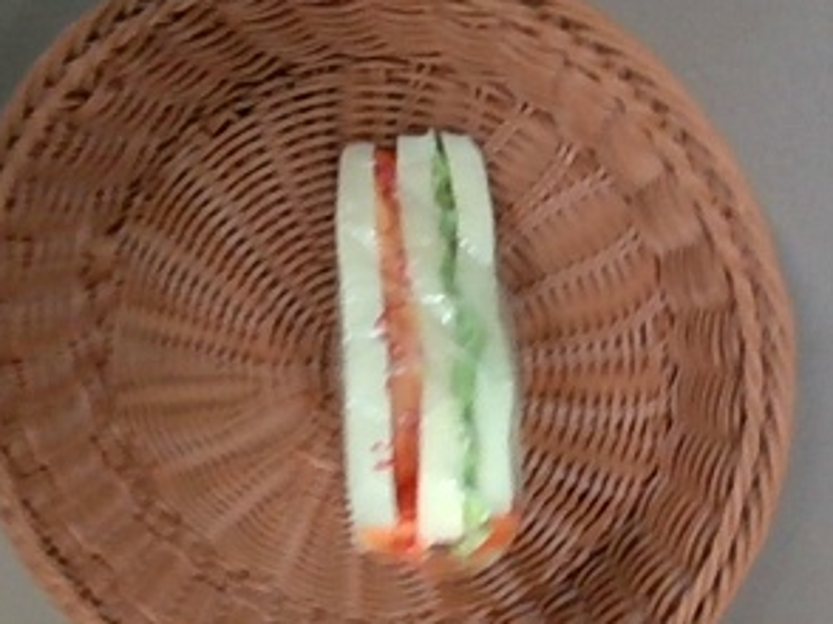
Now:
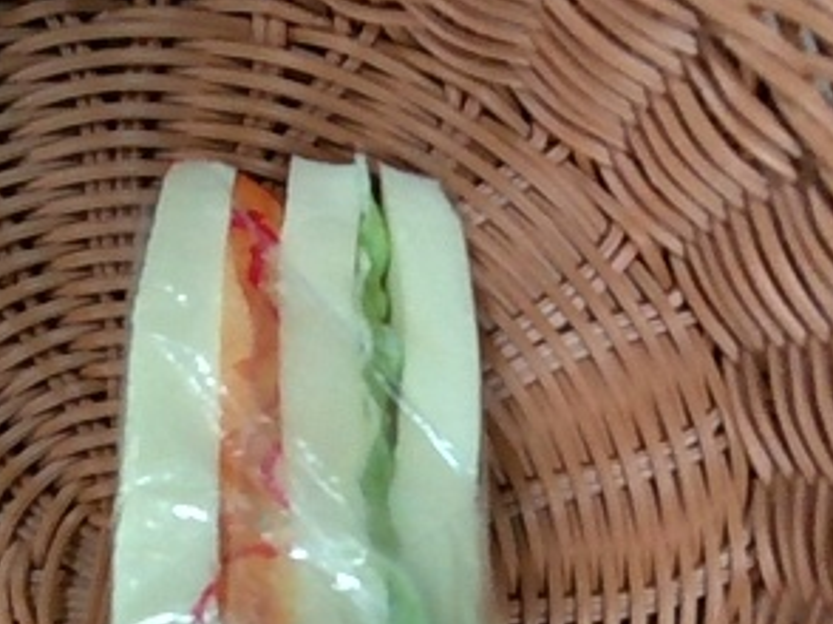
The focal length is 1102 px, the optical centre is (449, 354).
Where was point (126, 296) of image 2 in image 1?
[331, 216]
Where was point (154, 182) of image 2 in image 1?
[336, 159]
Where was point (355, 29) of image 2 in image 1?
[420, 67]
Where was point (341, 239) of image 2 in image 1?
[424, 170]
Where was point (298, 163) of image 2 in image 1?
[402, 138]
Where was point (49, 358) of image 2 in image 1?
[299, 255]
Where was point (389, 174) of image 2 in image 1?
[446, 137]
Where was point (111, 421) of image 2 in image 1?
[333, 284]
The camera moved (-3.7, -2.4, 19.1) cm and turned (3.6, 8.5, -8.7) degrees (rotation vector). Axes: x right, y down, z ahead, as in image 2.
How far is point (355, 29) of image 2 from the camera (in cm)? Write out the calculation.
Same point in image 1: (420, 67)
Lens distortion: small
Without the rotation = (420, 67) rotated by (-3.6, -8.5, 8.7) degrees = (296, 123)
Disparity in y = 123 - 29 = 94 px
Pixels from centre = 123 - 354 = -231 px
Depth = (focal length · move down - pixels from centre · move ahead) / disparity = (1102 · (-2.4) - (-231) · 19.1) / 94 = (-2644.8 - (-4412.1)) / 94 = 1767.3 / 94 = 18.8 cm
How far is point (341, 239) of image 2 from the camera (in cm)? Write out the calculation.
Same point in image 1: (424, 170)
Lens distortion: small
Without the rotation = (424, 170) rotated by (-3.6, -8.5, 8.7) degrees = (283, 224)
Disparity in x = 283 - 341 = -58 px
Pixels from centre = 283 - 449 = -166 px
Depth = (focal length · move right - pixels from centre · move ahead) / disparity = (1102 · (-3.7) - (-166) · 19.1) / (-58) = (-4077.4 - (-3170.6)) / (-58) = -906.8 / (-58) = 15.6 cm
